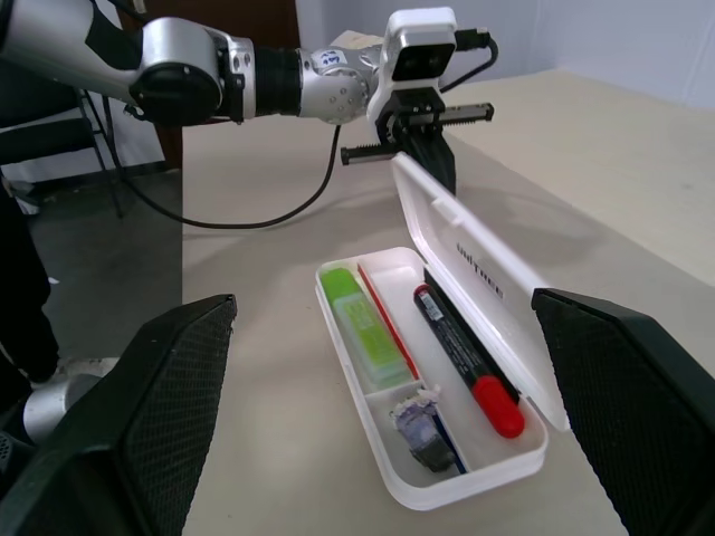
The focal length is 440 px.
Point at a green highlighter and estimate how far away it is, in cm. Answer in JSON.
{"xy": [383, 363], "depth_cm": 28.0}
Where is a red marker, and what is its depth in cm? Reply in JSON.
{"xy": [505, 415], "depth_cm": 24.3}
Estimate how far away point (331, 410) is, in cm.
27.0
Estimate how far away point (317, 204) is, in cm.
47.3
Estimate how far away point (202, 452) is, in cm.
8.1
